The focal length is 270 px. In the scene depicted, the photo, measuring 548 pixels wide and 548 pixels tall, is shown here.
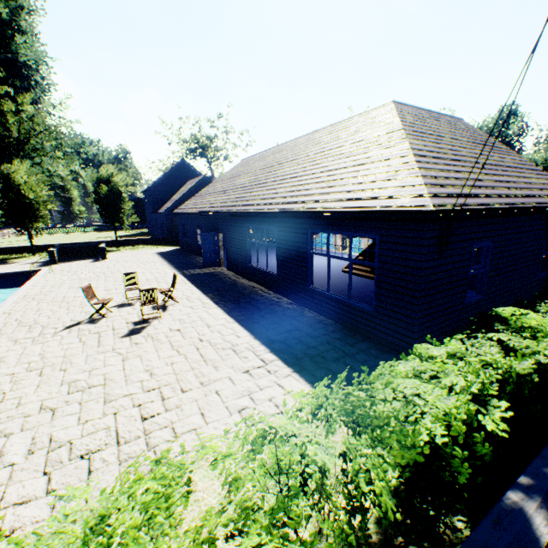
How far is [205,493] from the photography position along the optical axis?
3.53 meters

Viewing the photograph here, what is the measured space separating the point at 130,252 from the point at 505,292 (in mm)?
26378

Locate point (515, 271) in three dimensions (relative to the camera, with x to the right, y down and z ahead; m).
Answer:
(7.58, -0.07, 8.62)

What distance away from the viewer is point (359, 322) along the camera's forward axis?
25.7 ft

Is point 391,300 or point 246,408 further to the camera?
point 391,300

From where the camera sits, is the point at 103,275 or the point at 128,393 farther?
the point at 103,275

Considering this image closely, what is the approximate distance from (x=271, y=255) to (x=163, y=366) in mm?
15609

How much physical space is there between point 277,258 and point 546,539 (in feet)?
31.7

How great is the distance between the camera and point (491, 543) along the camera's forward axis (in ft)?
7.36

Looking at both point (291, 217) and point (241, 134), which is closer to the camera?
point (291, 217)

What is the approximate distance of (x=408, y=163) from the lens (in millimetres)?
7086

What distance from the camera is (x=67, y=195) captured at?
7362cm

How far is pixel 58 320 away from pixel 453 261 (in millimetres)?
12160

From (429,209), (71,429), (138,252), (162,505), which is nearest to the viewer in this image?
(162,505)

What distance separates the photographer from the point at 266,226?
1168cm

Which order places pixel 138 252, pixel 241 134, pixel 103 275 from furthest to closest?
pixel 241 134, pixel 138 252, pixel 103 275

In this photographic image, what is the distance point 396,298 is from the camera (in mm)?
6641

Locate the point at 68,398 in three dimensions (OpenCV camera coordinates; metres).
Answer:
(-4.06, 2.46, 5.41)

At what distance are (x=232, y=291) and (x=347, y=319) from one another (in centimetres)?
574

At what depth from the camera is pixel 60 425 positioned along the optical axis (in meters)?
4.73

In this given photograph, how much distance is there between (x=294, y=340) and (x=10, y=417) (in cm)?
599

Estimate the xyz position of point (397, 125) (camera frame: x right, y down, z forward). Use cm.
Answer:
(418, -502, 927)

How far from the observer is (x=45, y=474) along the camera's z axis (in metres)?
3.84
